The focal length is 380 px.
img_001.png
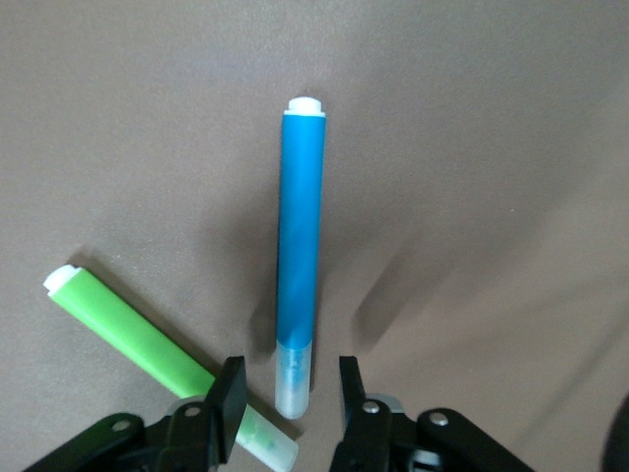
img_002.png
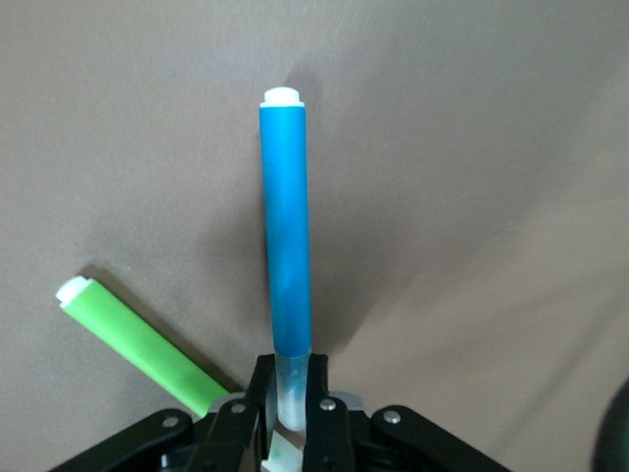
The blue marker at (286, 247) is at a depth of 0.135 m.
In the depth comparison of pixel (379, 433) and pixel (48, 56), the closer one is pixel (379, 433).
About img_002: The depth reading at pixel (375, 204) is 0.160 m.
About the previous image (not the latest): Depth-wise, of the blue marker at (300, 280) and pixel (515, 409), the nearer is the blue marker at (300, 280).
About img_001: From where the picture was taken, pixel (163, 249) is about 0.153 m away.
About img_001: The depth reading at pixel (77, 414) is 0.171 m.
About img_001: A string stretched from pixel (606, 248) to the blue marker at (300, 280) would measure 0.142 m.
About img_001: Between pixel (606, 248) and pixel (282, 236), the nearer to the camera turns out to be pixel (282, 236).
